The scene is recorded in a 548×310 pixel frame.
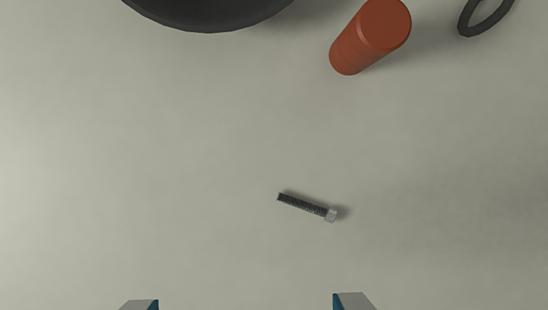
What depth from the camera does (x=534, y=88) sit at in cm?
24.9

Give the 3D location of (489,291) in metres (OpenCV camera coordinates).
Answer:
(0.137, 0.087, 0.254)

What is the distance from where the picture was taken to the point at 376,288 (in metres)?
0.251

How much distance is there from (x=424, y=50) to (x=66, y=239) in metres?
0.247

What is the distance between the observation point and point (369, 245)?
249mm

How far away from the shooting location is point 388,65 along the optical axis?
244 mm

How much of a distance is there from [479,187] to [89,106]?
0.245 m

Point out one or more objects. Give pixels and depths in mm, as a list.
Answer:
- bolt [309, 207]: 239 mm
- cylinder [370, 35]: 173 mm

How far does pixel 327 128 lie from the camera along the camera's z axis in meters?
0.245

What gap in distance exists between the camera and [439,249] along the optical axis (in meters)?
0.251

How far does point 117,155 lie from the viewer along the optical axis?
24.0 centimetres

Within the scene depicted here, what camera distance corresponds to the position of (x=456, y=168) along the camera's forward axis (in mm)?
249

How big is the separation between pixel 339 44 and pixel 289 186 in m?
0.089

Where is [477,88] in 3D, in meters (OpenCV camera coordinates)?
(0.126, -0.041, 0.247)

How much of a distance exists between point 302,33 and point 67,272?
20.4 centimetres
